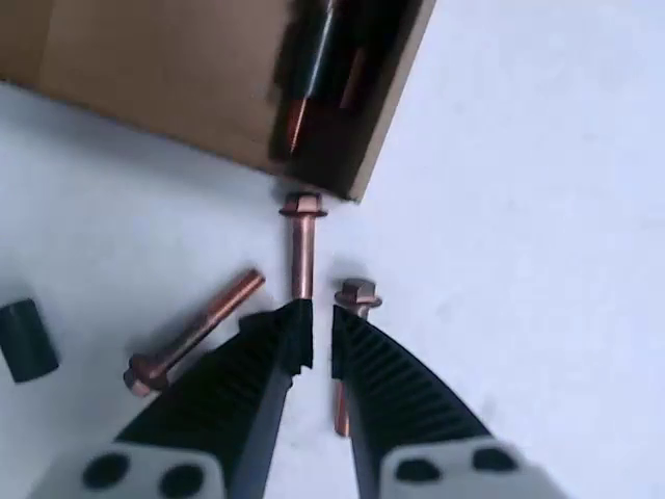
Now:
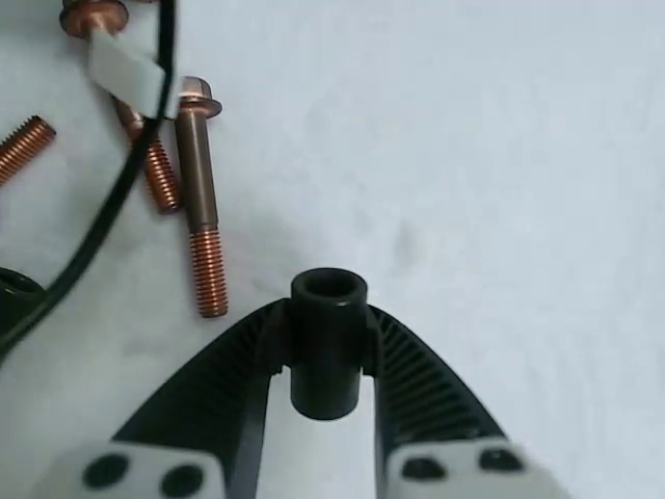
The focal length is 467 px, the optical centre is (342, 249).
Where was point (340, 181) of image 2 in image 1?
[448, 363]
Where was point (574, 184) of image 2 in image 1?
[619, 400]
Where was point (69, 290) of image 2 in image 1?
hidden
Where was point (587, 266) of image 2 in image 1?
[610, 458]
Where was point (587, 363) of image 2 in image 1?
out of view
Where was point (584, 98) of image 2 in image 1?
[647, 338]
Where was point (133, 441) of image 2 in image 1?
on the gripper
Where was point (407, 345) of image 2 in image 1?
on the gripper
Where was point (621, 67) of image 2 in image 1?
out of view
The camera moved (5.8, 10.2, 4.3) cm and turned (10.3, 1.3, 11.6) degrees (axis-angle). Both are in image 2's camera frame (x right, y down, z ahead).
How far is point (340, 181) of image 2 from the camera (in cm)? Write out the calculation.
In image 1: (448, 363)
Lens distortion: small
Without the rotation = (448, 363) rotated by (-10.3, -1.3, -11.6) degrees = (473, 431)
Parallax in y = 431 − 181 = 250 px
Pixels from centre = 431 − 249 = 182 px
Depth = (focal length × move down − pixels from centre × move ahead) / parallax = (467 × 10.2 − 182 × 4.3) / 250 = (4763.4 − 782.6) / 250 = 3980.8 / 250 = 15.9 cm
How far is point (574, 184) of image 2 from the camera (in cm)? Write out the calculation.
In image 1: (619, 400)
Lens distortion: small
Without the rotation = (619, 400) rotated by (-10.3, -1.3, -11.6) degrees = (657, 433)
Parallax in y = 433 − 184 = 249 px
Pixels from centre = 433 − 249 = 184 px
Depth = (focal length × move down − pixels from centre × move ahead) / parallax = (467 × 10.2 − 184 × 4.3) / 249 = (4763.4 − 791.2) / 249 = 3972.2 / 249 = 16.0 cm
